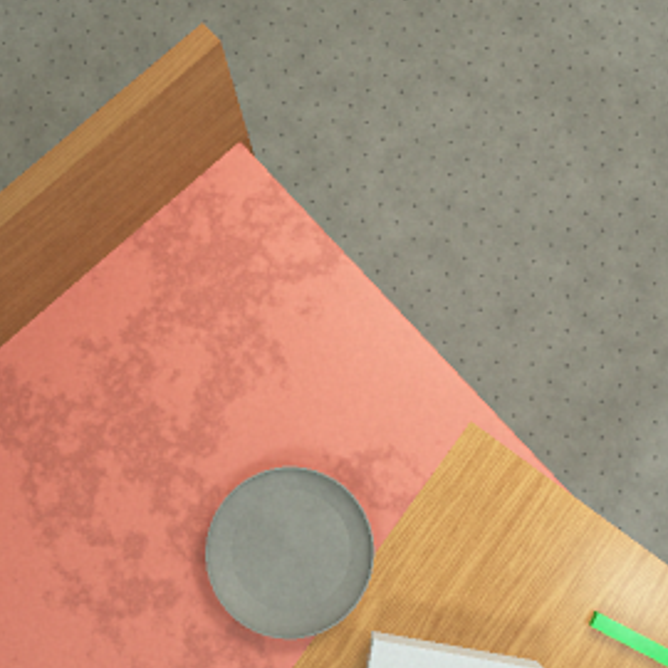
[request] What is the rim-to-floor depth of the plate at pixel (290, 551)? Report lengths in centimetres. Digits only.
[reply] 1
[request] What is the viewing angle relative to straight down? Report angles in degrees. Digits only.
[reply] 10
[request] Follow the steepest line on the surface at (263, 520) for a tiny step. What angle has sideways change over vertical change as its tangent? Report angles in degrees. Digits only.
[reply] 90
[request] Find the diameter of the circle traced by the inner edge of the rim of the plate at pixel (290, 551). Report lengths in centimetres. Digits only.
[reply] 14
